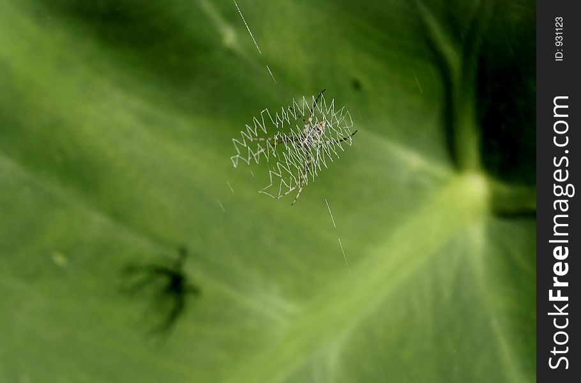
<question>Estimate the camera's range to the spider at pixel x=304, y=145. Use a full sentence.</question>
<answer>Looking through the camera, the spider at pixel x=304, y=145 is about 18.8 centimetres away.</answer>
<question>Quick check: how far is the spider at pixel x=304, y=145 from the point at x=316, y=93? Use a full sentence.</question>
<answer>The vector from the spider at pixel x=304, y=145 to the point at x=316, y=93 has a length of 1.2 centimetres.</answer>
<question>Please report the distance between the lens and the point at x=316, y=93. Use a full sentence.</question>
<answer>The range from the camera to the point at x=316, y=93 is 19.0 centimetres.</answer>
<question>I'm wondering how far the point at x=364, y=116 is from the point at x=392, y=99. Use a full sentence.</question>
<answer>From the point at x=392, y=99 to the point at x=364, y=116 it is 0.7 centimetres.</answer>
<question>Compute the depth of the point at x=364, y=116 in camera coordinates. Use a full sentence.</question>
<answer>The distance between the lens and the point at x=364, y=116 is 19.3 centimetres.</answer>
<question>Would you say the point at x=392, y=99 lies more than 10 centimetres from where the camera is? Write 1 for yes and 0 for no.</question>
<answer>1</answer>
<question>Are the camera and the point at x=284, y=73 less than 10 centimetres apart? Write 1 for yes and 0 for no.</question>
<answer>0</answer>
